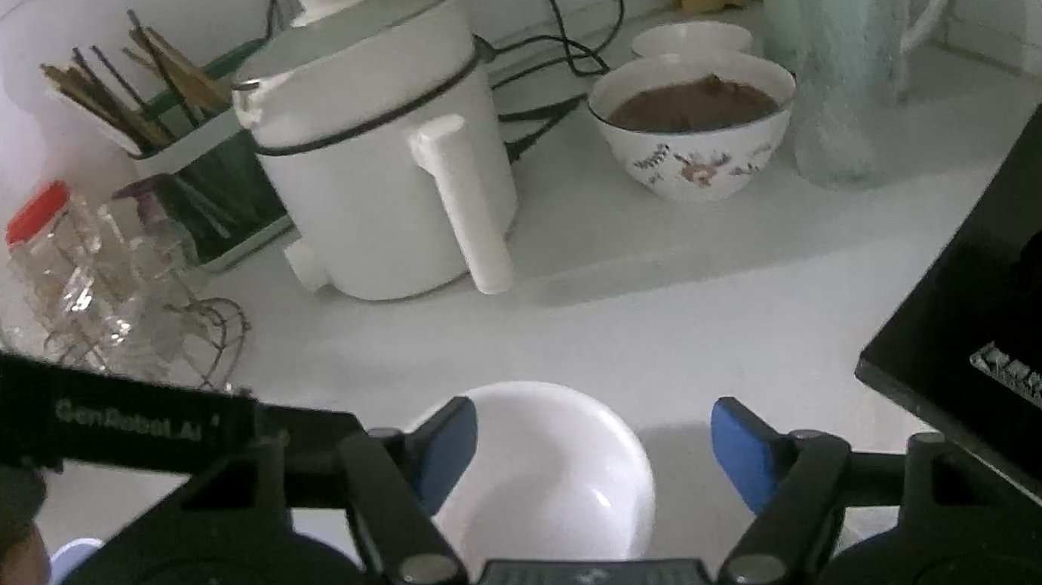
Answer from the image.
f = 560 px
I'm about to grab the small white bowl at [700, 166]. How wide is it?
Approx. 4.9 inches
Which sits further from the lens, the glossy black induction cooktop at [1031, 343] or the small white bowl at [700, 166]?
The small white bowl
